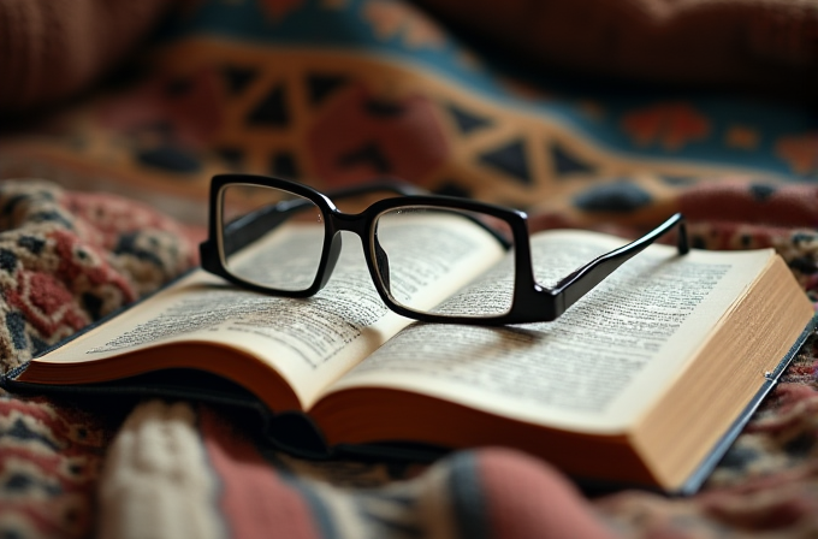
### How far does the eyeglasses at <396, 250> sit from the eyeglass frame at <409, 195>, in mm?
The distance is about 59 mm.

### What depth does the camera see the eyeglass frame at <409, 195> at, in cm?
The depth is 50.1 cm.

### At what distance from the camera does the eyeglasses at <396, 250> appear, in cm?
Maybe 55.6 cm.

